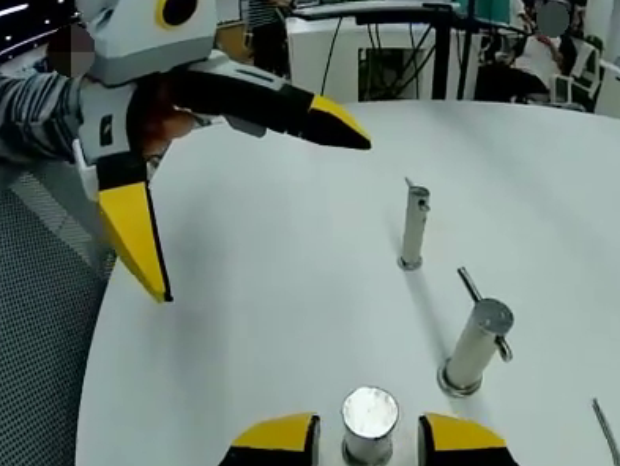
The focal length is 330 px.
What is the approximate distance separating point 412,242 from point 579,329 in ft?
0.457

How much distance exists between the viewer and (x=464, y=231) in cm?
25.8

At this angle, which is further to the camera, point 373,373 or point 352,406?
point 373,373

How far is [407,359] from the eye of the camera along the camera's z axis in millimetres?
178

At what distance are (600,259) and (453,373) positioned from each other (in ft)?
0.662

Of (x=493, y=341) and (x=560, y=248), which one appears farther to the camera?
(x=560, y=248)

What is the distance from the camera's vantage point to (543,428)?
127 mm

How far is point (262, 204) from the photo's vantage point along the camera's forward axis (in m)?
0.313

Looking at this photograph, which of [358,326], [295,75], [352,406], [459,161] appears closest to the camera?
[352,406]

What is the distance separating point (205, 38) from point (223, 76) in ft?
0.098

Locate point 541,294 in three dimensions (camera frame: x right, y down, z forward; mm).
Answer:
(168, 42, 199)

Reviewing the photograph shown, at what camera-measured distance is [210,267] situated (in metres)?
0.255

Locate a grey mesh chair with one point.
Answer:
(0, 359)

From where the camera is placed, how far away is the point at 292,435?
0.089m

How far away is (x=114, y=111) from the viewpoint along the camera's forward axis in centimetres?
12.9

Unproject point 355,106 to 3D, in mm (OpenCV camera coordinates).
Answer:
(68, -202, 504)

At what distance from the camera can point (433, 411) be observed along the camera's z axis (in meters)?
0.151

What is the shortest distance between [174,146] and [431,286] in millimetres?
416
